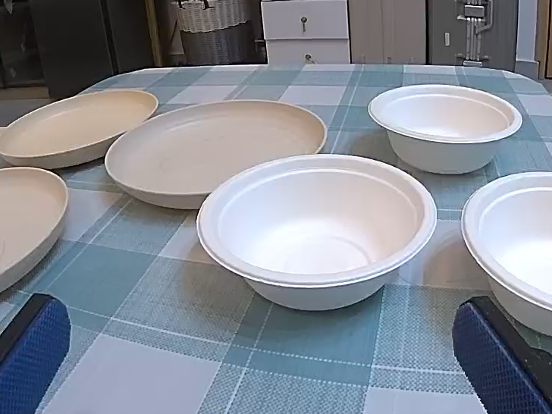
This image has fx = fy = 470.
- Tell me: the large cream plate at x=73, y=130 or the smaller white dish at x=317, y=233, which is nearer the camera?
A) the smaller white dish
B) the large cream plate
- A
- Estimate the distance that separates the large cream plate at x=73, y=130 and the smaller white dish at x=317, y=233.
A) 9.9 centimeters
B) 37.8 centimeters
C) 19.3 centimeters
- B
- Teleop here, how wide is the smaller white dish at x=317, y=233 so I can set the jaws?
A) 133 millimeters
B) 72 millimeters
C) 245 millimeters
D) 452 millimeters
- A
